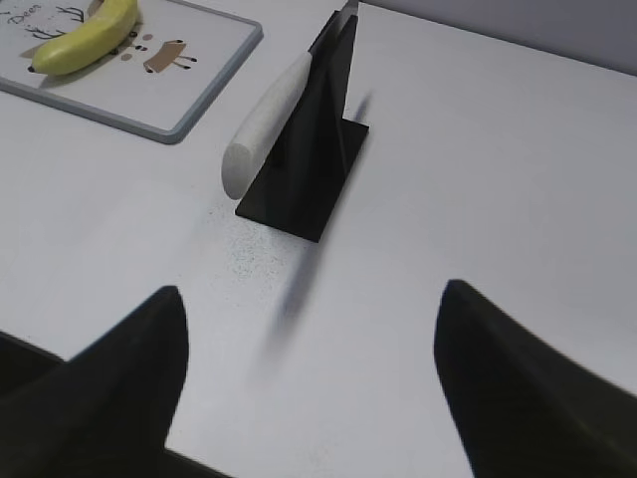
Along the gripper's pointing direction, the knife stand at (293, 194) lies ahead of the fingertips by 26.7 cm.
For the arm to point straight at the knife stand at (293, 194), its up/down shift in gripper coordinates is 7.0 cm down.
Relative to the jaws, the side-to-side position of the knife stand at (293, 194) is 1.4 cm to the left.
